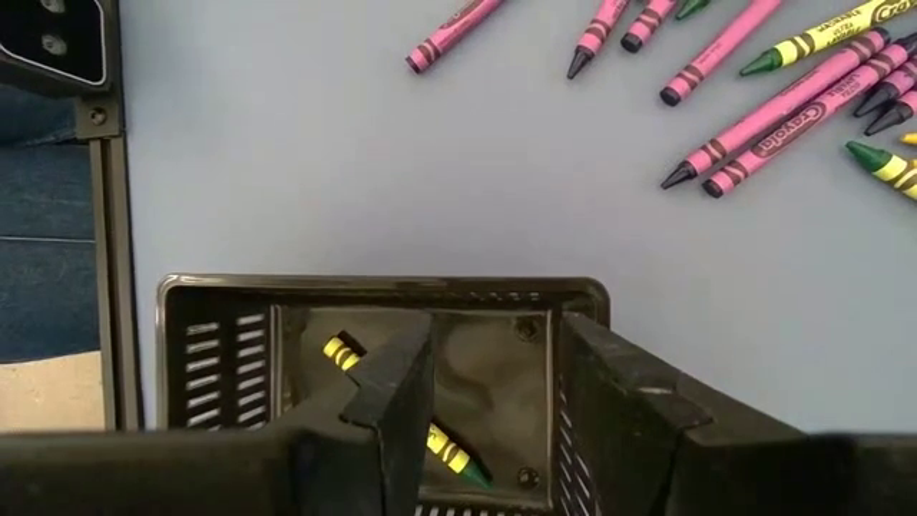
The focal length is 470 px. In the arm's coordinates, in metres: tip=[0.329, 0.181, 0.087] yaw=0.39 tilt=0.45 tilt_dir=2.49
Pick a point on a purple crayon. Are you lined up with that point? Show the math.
Purple crayon: at (864, 48)
Spot straight below the gripper: (527, 307)
Error right in the image ≈ 0.120 m
Error up in the image ≈ 0.095 m
Image right, in the arm's axes = (cos(yaw), sin(yaw)) = (cos(0.39), sin(0.39)) = (0.925, 0.380)
Image up, in the arm's axes = (-sin(yaw), cos(yaw)) = (-0.380, 0.925)
Move = error right × image right + error up × image up = 0.120 × (0.925, 0.380) + 0.095 × (-0.380, 0.925) = (0.075, 0.133) m
New position = tip + move = (0.329, 0.181) + (0.075, 0.133) = (0.404, 0.314) m
Distance to move = √(0.075² + 0.133²) = 0.153 m
Lined up (within 0.02 m)? 0.153 ≥ 0.02, so no
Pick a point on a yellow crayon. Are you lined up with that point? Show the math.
Yellow crayon: at (453, 456)
Spot straight below the gripper: (527, 307)
Error right in the image ≈ -0.032 m
Error up in the image ≈ -0.064 m
Image right, in the arm's axes = (cos(yaw), sin(yaw)) = (cos(0.39), sin(0.39)) = (0.925, 0.380)
Image up, in the arm's axes = (-sin(yaw), cos(yaw)) = (-0.380, 0.925)
Move = error right × image right + error up × image up = -0.032 × (0.925, 0.380) + (-0.064) × (-0.380, 0.925) = (-0.005, -0.071) m
New position = tip + move = (0.329, 0.181) + (-0.005, -0.071) = (0.324, 0.110) m
Distance to move = √((-0.005)² + (-0.071)²) = 0.071 m
Lined up (within 0.02 m)? 0.071 ≥ 0.02, so no
